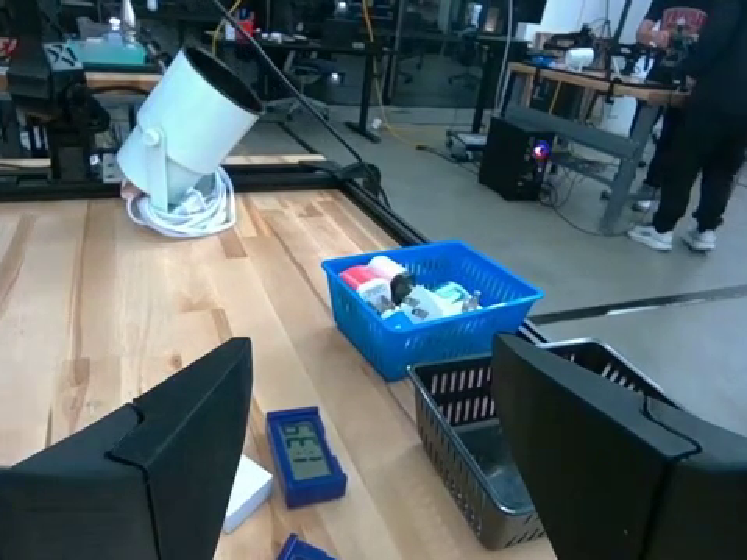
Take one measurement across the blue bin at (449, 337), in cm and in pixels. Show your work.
True size ≈ 16.4 cm
Edges: (337, 325), (532, 286)
Apparent size = √((532 - 337)² + (325 - 286)²) = 199 px
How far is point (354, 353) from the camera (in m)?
0.418
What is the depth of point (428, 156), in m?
4.370
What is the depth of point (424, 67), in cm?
434.5
